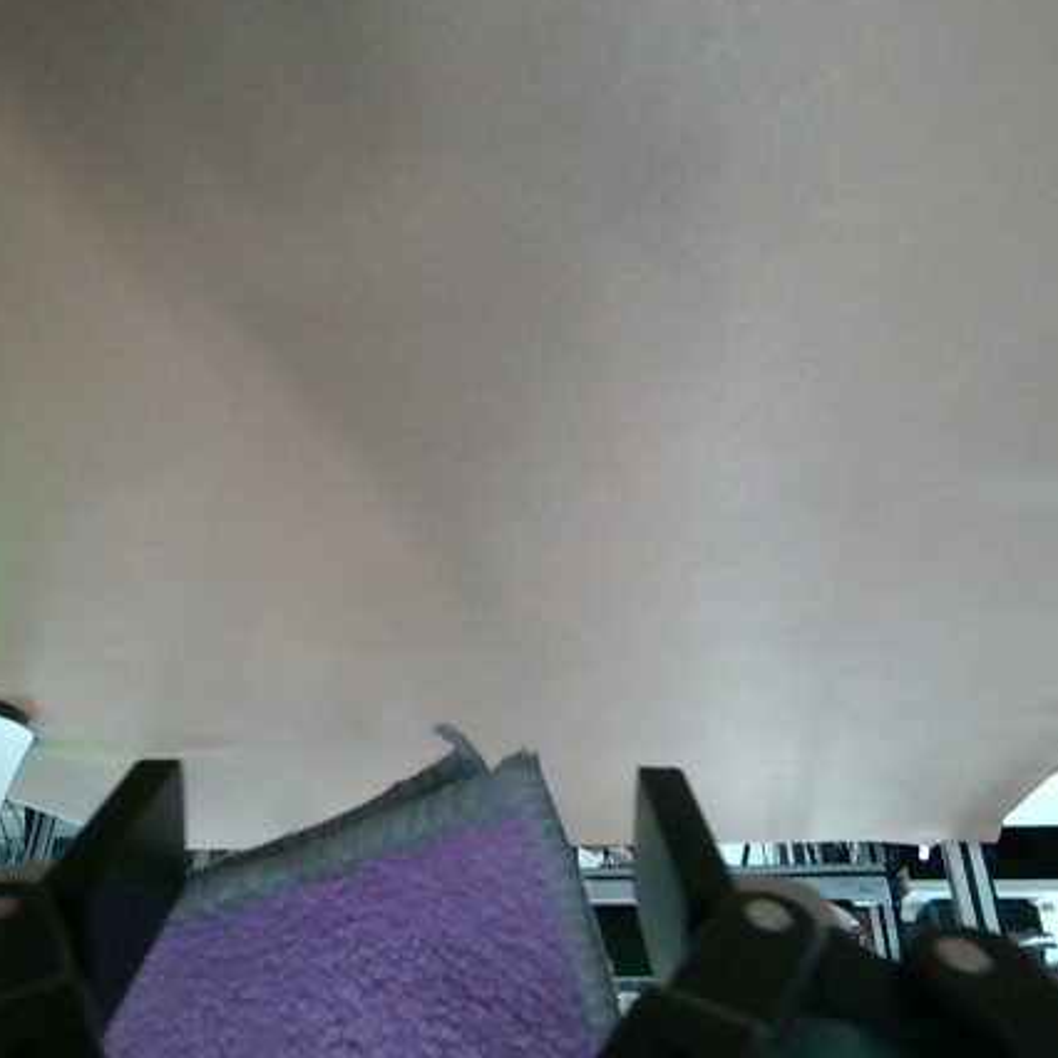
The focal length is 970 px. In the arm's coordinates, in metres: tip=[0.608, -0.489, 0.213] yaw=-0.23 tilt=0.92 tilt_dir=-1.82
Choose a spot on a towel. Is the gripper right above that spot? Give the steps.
Towel: at (388, 937)
Where the gripper would land: (440, 62)
Error right in the picture ~ -0.001 m
Error up in the picture ~ 0.019 m, ignoring height (the point only appears below the landing spot because of the viewpoint)
Picture right, in the arm's axes = (cos(yaw), sin(yaw)) = (cos(-0.23), sin(-0.23)) = (0.974, -0.228)
Picture up, in the arm's axes = (-sin(yaw), cos(yaw)) = (0.228, 0.974)
Move = error right * picture right + error up * picture up = -0.001 * (0.974, -0.228) + 0.019 * (0.228, 0.974) = (0.003, 0.019) m
Goal = tip + move = (0.608, -0.489) + (0.003, 0.019) = (0.611, -0.470) m
Length of the move = sqrt(0.003**2 + 0.019**2) = 0.019 m
Lined up (within 0.02 m)? 0.019 < 0.02, so yes
